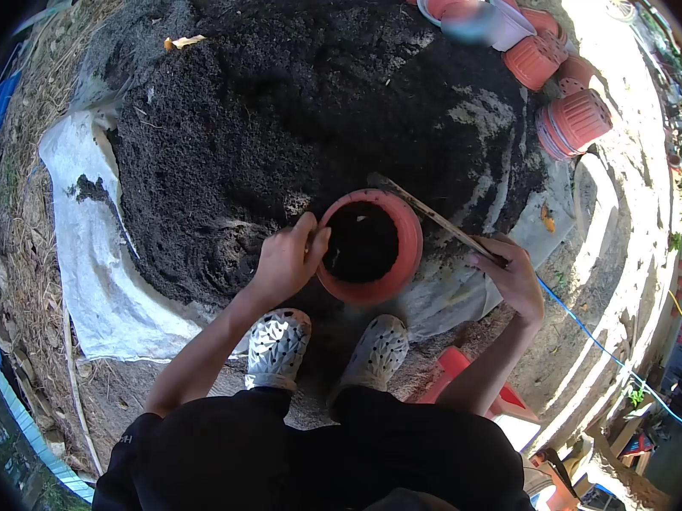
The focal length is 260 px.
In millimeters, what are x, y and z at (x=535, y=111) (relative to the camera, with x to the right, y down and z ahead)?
(550, -416, 510)

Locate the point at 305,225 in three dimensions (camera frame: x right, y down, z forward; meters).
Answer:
(-0.048, -0.040, 0.348)

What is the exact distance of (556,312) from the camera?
62.4cm

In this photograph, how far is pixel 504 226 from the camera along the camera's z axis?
571mm

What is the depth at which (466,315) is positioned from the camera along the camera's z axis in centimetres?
59.1

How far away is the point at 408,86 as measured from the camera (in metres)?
0.423

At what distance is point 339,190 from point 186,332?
443 mm

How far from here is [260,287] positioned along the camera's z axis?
1.084ft

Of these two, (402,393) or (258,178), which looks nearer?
(258,178)

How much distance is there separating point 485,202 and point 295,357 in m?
0.551

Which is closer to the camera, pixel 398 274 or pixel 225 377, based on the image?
pixel 398 274

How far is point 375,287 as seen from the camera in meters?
0.446

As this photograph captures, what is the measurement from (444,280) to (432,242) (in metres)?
0.096

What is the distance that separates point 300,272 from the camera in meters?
0.345

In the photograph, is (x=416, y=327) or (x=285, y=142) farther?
(x=416, y=327)

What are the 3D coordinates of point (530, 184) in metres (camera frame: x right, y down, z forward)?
(0.514, -0.197, 0.560)

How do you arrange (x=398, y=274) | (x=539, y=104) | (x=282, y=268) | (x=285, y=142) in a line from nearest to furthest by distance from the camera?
(x=282, y=268) → (x=285, y=142) → (x=398, y=274) → (x=539, y=104)

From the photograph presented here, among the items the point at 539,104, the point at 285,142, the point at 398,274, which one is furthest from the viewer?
the point at 539,104

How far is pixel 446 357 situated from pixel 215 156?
63.6 centimetres

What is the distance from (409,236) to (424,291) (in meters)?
0.196

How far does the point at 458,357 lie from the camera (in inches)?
22.10

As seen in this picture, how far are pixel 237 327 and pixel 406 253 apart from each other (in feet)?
0.947

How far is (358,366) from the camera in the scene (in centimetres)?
51.5
